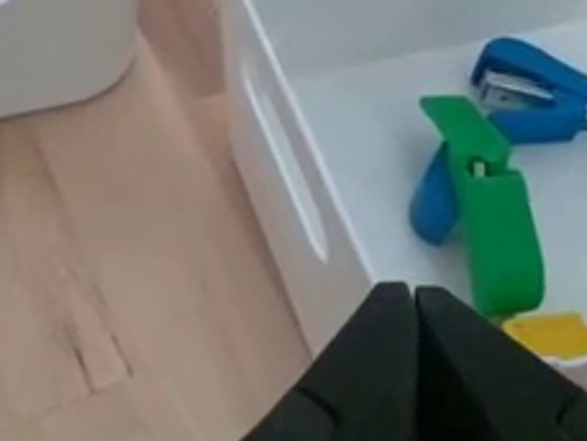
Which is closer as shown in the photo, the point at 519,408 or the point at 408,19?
the point at 519,408

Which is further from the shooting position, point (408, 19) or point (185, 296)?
point (408, 19)

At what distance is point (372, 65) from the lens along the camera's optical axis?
0.914 ft

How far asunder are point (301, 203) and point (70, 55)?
3.50 inches

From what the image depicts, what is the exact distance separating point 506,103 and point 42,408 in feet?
0.537

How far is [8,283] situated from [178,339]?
0.158 ft

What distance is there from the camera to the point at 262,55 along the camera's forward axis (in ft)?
0.593

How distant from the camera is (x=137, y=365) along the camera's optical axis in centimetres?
22.2

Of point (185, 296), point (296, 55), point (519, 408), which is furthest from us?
point (296, 55)

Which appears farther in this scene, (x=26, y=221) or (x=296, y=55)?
(x=296, y=55)

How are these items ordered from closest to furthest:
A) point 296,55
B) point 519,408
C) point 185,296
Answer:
1. point 519,408
2. point 185,296
3. point 296,55

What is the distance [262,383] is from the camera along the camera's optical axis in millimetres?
223

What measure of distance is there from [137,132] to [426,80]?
0.317ft

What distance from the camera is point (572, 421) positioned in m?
0.068

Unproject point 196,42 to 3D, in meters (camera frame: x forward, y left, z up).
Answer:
(0.282, 0.032, 0.060)

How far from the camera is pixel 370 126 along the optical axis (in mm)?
265

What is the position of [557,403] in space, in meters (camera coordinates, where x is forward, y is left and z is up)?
(0.072, -0.023, -0.016)

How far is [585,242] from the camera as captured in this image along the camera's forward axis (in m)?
0.253

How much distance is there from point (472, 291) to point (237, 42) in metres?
0.089

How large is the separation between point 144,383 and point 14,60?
95mm

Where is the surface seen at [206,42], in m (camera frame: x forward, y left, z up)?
(0.282, 0.029, 0.060)

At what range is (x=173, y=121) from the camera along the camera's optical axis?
0.863 ft

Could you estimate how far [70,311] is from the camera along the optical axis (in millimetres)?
228
